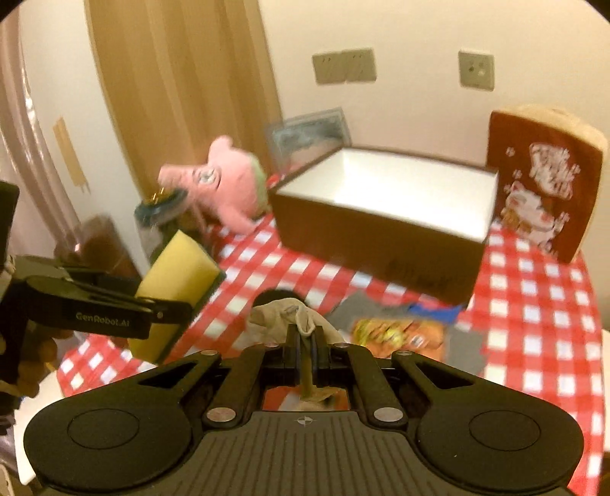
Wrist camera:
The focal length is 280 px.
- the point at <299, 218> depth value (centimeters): 44.4
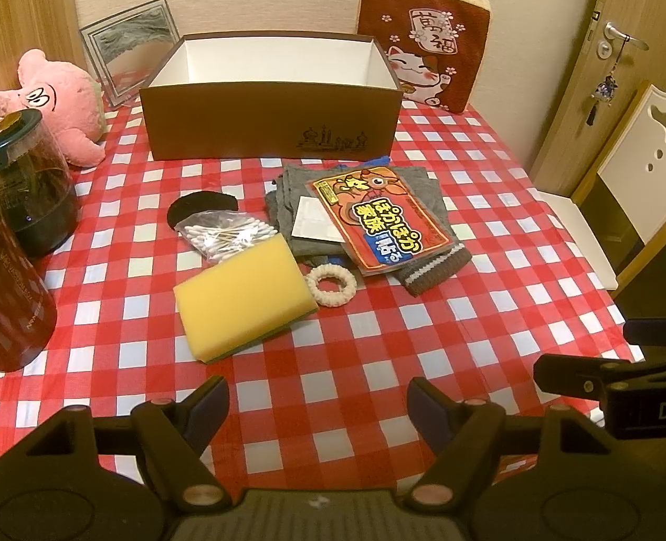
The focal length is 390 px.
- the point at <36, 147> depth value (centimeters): 31.6
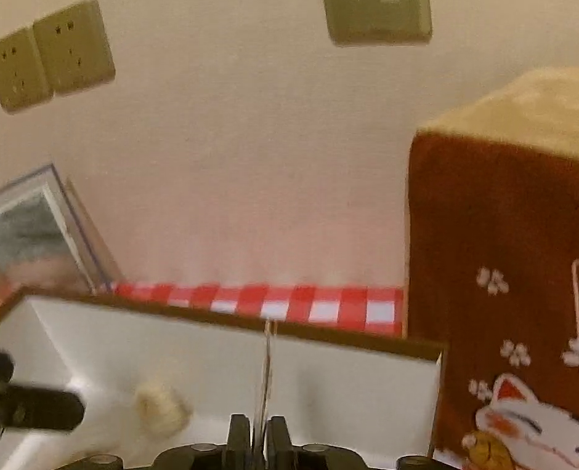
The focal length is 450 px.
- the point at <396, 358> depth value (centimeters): 23.7
